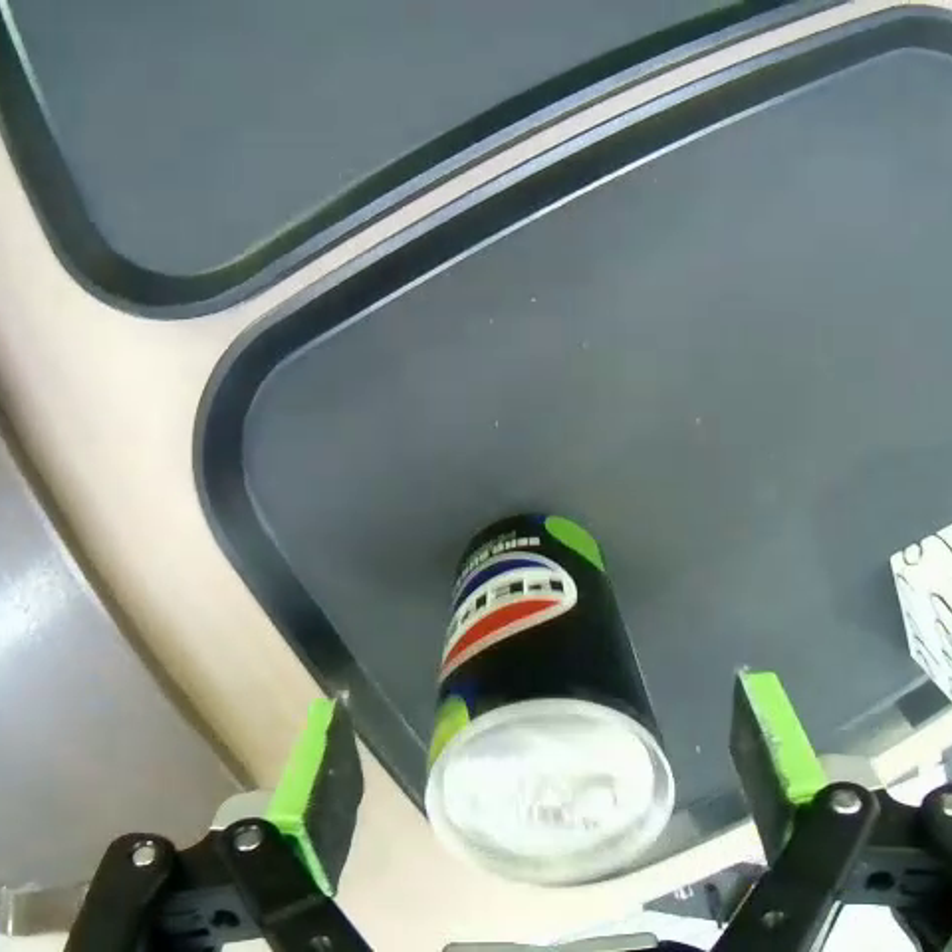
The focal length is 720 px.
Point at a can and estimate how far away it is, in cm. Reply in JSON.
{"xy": [550, 792], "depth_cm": 13.9}
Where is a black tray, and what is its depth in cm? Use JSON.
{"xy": [782, 318], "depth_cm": 22.4}
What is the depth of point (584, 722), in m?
0.134
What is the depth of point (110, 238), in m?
0.207
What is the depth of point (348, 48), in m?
0.193
